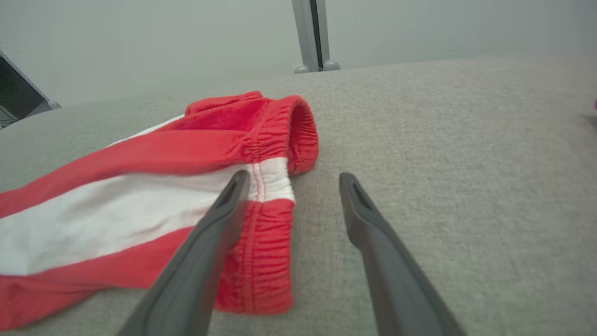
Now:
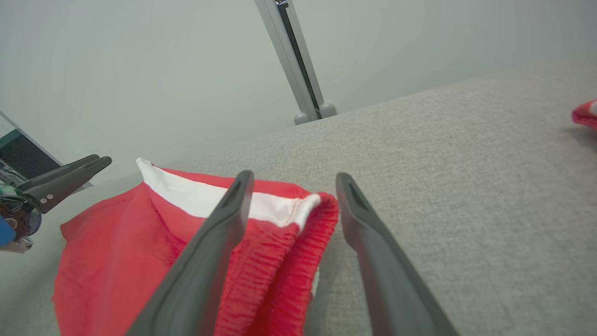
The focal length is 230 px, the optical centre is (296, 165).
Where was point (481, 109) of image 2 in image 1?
[503, 84]
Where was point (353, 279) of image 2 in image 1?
hidden
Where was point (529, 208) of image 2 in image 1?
[542, 179]
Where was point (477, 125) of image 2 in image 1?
[499, 98]
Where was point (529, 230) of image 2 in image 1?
[541, 198]
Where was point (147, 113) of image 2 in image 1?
[131, 35]
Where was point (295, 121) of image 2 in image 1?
[296, 72]
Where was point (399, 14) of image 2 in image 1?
out of view
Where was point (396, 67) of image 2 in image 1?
[411, 35]
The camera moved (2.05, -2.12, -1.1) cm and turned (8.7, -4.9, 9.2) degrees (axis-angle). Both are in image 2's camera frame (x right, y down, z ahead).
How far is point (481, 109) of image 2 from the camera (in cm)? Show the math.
Same point in image 1: (503, 84)
Lens distortion: too large to triangulate
Estimated depth ≈ 19.6 cm
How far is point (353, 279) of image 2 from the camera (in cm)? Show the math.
Same point in image 1: hidden, so can't triangulate
Estimated depth ≈ 12.3 cm
